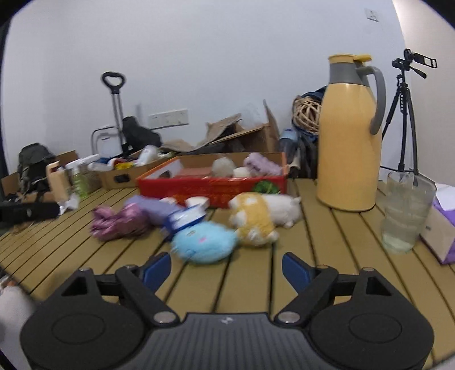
Question: If a spotlight sweeping sideways lit the light blue plush @ (204, 242) first and then the tall yellow thermos jug @ (351, 117), which way was it moving, right or left?
Answer: right

Question: If a vertical line is drawn on the image halfway between the light blue plush @ (204, 242) and the tall yellow thermos jug @ (351, 117), is the light blue plush @ (204, 242) to its left or right?
Answer: left

